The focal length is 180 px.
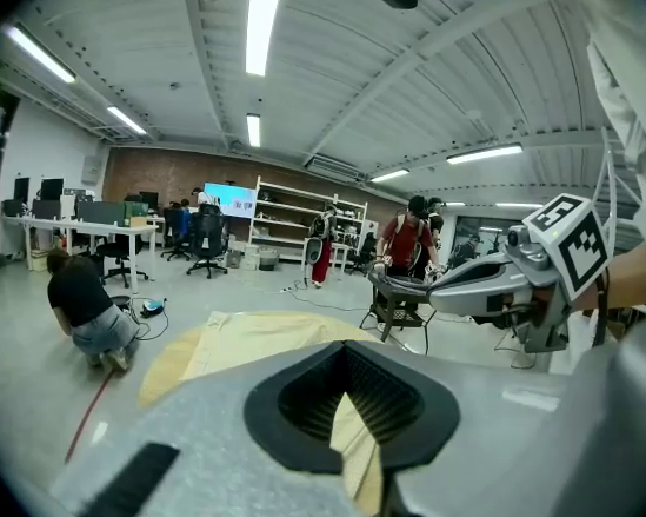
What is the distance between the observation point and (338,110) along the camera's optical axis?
7.368 feet

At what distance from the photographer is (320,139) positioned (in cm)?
315.2

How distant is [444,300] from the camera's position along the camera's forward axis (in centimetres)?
16.2

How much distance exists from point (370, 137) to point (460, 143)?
1628 mm

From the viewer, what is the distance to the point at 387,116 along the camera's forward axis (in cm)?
212.6

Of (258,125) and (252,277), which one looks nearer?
(258,125)

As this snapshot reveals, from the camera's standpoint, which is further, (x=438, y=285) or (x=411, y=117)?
(x=411, y=117)

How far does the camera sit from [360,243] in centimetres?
509.0

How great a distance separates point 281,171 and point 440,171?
4.043 m

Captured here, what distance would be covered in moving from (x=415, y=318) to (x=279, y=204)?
3.749 meters

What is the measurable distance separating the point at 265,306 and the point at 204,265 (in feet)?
5.181

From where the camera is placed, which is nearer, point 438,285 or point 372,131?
point 438,285

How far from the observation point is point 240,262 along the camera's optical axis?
152.18 inches

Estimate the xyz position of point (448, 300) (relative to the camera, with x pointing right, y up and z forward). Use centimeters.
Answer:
(13.2, -4.6, 15.9)

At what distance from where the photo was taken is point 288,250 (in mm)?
4862

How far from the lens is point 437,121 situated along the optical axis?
1.875 m

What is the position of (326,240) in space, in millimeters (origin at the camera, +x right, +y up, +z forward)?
(59, 303, 3021)

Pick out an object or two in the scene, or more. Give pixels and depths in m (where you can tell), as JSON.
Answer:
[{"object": "pants", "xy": [257, 331], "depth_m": 0.477}, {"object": "dark cart", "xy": [397, 302]}, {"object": "floor", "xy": [32, 344]}]
